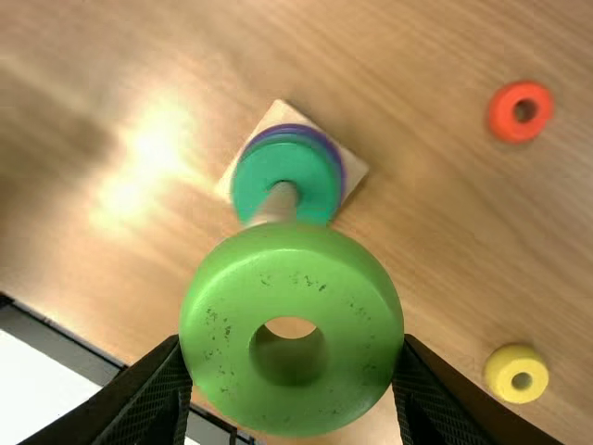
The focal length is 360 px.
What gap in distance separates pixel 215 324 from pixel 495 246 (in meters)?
0.28

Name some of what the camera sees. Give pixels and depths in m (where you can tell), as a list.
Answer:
- yellow ring [517, 374]
- orange ring [522, 112]
- slanting peg [281, 199]: 0.171 m
- light green ring [208, 335]
- dark green ring [256, 182]

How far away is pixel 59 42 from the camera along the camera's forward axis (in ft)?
0.88

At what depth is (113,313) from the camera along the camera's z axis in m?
0.32

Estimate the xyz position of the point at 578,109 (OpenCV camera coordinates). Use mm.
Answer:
(217, -86, 268)

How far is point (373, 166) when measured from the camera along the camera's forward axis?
282 mm

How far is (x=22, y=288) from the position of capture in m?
0.31

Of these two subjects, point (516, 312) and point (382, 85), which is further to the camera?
point (516, 312)

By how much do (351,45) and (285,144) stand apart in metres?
0.12

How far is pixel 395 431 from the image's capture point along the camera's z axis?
13.17 inches

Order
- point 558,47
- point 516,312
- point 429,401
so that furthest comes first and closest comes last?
1. point 516,312
2. point 558,47
3. point 429,401

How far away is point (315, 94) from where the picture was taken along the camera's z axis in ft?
0.89

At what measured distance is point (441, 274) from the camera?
0.30 metres

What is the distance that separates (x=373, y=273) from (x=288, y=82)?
225 millimetres

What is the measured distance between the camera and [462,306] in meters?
0.30

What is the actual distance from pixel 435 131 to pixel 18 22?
12.75 inches

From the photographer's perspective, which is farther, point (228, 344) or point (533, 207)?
point (533, 207)

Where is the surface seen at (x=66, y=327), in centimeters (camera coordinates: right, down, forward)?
(-20.2, 9.3, 32.0)
